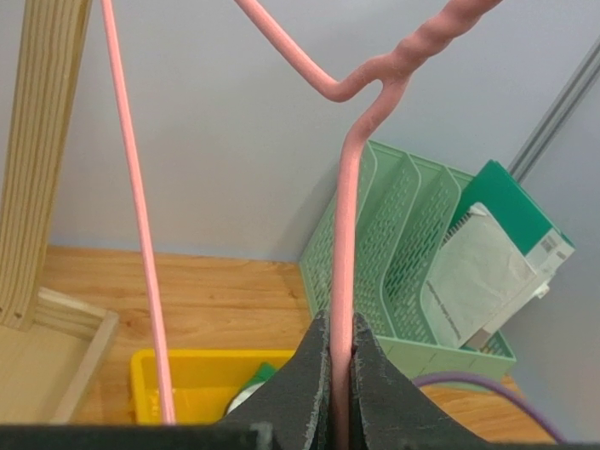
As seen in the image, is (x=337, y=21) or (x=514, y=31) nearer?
(x=337, y=21)

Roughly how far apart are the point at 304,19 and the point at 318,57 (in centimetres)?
6.0

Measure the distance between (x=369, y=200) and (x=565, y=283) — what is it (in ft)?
1.315

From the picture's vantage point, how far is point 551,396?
37.65 inches

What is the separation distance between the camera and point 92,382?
63.1 cm

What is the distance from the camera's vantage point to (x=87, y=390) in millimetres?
613

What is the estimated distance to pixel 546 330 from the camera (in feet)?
3.235

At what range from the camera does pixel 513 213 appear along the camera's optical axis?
2.841 ft

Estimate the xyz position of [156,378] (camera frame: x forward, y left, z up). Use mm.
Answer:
(672, 172, -185)

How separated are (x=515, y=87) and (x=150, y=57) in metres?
0.607

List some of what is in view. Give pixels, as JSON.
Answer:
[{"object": "pink hanger", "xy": [346, 197]}]

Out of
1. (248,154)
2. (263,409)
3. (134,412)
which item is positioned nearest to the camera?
(263,409)

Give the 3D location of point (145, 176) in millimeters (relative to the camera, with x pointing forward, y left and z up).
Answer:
(822, 220, 69)

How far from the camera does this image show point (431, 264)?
0.943m

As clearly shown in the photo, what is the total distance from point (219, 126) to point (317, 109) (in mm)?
152

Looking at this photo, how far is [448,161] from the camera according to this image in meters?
1.001

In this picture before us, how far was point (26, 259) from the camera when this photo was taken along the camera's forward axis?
0.626 meters

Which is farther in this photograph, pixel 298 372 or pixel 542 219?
pixel 542 219
